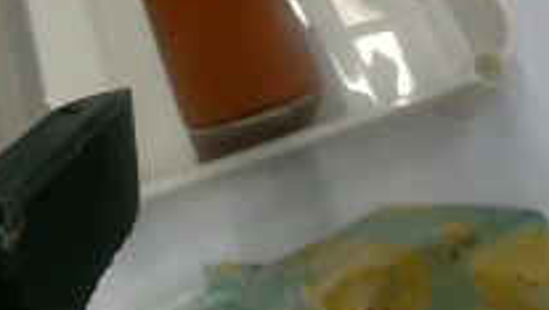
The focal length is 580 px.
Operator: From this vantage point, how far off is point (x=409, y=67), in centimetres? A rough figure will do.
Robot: Estimated at 26 centimetres.
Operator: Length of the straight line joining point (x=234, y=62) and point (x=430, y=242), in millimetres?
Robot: It's about 86 millimetres.
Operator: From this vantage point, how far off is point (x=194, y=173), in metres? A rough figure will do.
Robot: It's roughly 0.20 metres from the lens.
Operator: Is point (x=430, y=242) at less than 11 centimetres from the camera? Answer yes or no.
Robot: No.
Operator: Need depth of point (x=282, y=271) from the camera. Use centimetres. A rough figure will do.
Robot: Estimated at 15 centimetres.
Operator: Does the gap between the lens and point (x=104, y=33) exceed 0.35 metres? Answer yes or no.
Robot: No.
